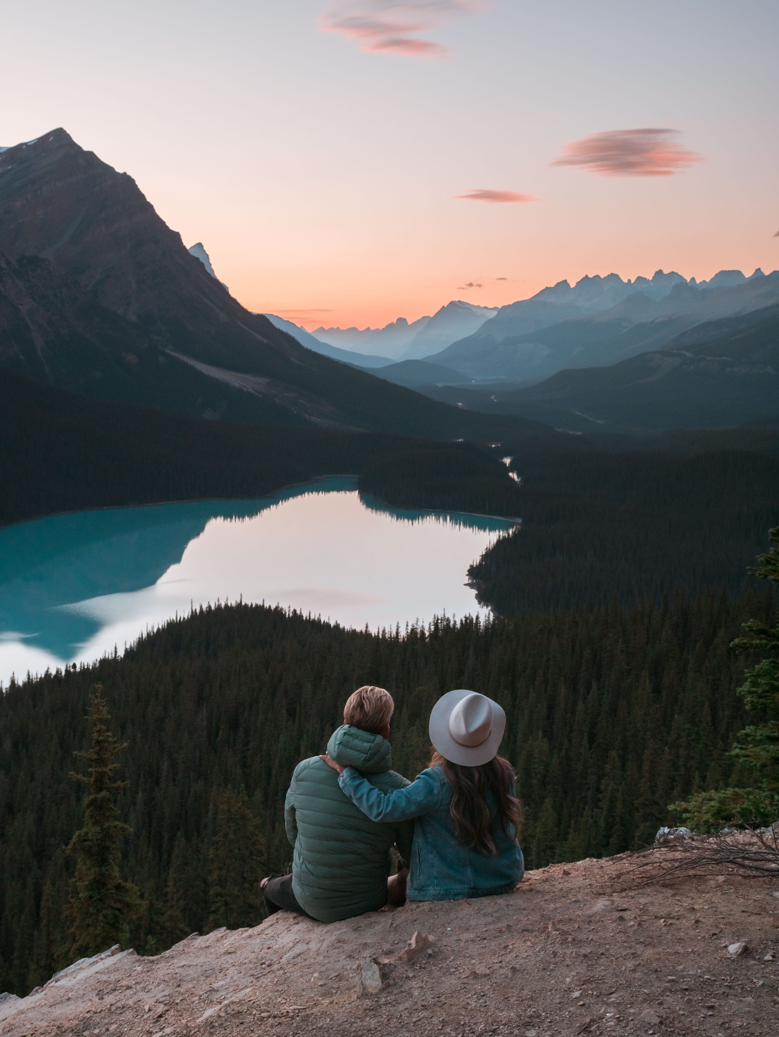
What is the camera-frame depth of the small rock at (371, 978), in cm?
784.0
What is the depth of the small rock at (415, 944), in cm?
814.1
